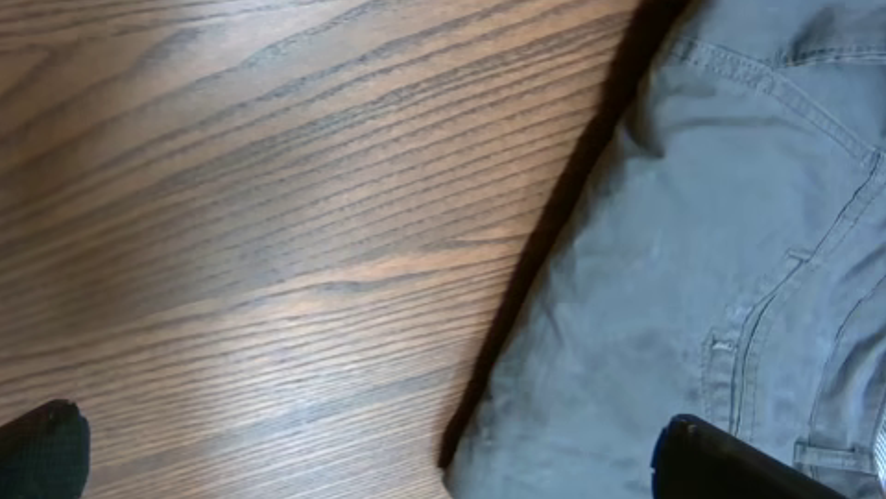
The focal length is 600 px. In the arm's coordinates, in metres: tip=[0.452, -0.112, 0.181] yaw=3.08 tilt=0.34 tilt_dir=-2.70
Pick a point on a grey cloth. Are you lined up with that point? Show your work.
Grey cloth: pixel (744, 304)
Spot straight below the gripper: (247, 179)
Offset right in the image ≈ 0.279 m
Offset up in the image ≈ -0.085 m
Image right, in the arm's axes = (cos(yaw), sin(yaw)) = (cos(3.08), sin(3.08)) = (-0.998, 0.062)
Image up, in the arm's axes = (-sin(yaw), cos(yaw)) = (-0.062, -0.998)
Move = offset right × image right + offset up × image up = 0.279 × (-0.998, 0.062) + (-0.085) × (-0.062, -0.998) = (-0.273, 0.102) m
Target = tip + move = (0.452, -0.112) + (-0.273, 0.102) = (0.179, -0.010) m
Length of the move = √((-0.273)² + 0.102²) = 0.291 m
Lined up (within 0.02 m)? 0.291 ≥ 0.02, so no
